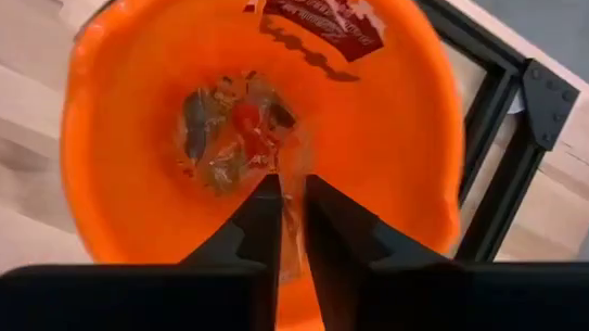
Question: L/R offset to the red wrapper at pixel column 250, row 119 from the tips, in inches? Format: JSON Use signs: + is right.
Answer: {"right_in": -0.9}

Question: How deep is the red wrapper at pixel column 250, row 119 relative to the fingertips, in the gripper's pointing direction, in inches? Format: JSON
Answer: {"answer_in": 5.7}

